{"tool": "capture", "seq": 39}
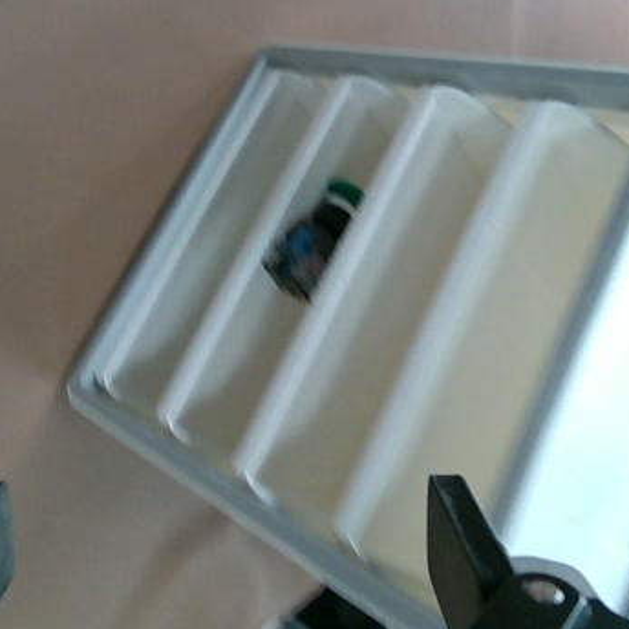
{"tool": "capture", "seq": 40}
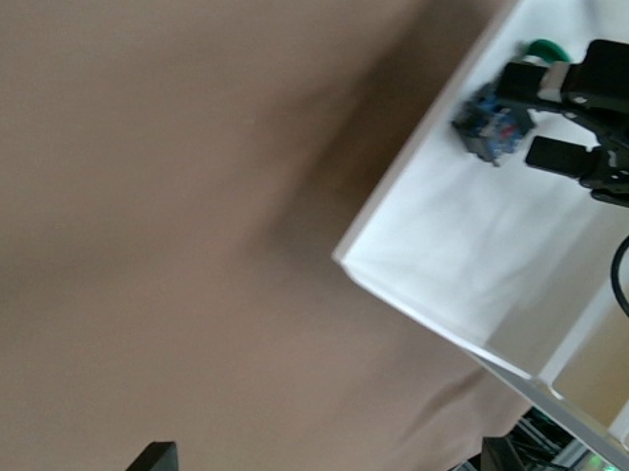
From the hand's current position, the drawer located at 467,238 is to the right.
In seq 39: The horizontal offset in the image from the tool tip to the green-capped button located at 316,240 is 41 mm right.
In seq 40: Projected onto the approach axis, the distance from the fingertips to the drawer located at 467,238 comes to 262 mm.
